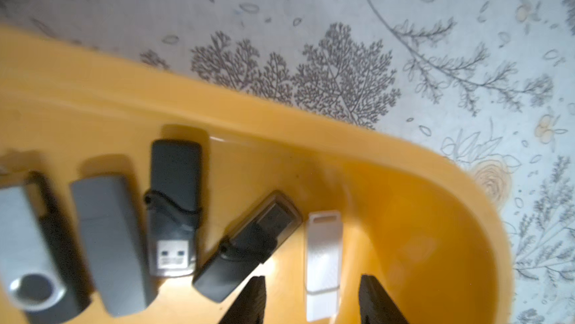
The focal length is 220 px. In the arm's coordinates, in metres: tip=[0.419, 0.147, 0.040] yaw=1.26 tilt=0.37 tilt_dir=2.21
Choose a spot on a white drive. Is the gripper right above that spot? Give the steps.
White drive: at (322, 261)
Spot straight below the gripper: (307, 266)
Error right in the image: about 0.007 m
Error up in the image: about 0.001 m
Image right, in the arm's axes = (cos(yaw), sin(yaw)) = (cos(1.26), sin(1.26)) = (0.306, 0.952)
Image up, in the arm's axes = (-sin(yaw), cos(yaw)) = (-0.952, 0.306)
Move = error right * image right + error up * image up = 0.007 * (0.306, 0.952) + 0.001 * (-0.952, 0.306) = (0.001, 0.007) m
Goal = tip + move = (0.419, 0.147) + (0.001, 0.007) = (0.420, 0.154) m
Length of the move = sqrt(0.001^2 + 0.007^2) = 0.007 m
Lined up (within 0.02 m)? 0.007 < 0.02, so yes
